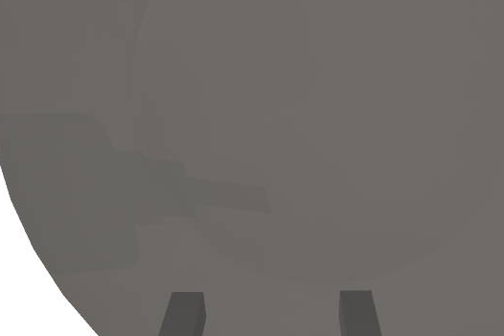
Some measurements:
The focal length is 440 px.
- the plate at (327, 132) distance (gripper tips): 6.2cm.
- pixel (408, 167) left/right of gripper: Right.
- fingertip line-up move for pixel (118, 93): 6.2cm to the left; 3.3cm up.
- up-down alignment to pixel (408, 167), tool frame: 1.8cm up.
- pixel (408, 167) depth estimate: 15.2cm.
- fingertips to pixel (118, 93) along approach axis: 7.5cm.
